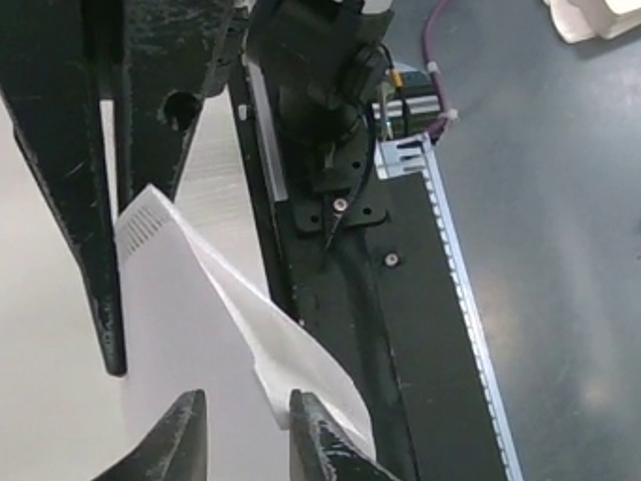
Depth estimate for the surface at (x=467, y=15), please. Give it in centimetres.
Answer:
approx. 65.1 centimetres
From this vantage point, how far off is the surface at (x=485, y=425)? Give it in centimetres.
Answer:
approx. 50.2 centimetres
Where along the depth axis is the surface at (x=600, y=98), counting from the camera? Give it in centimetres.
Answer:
approx. 62.6 centimetres
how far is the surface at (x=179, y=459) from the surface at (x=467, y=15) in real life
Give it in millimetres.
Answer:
approx. 604 millimetres
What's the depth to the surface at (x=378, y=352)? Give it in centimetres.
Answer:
approx. 52.0 centimetres
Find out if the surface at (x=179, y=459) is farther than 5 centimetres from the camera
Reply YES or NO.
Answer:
YES
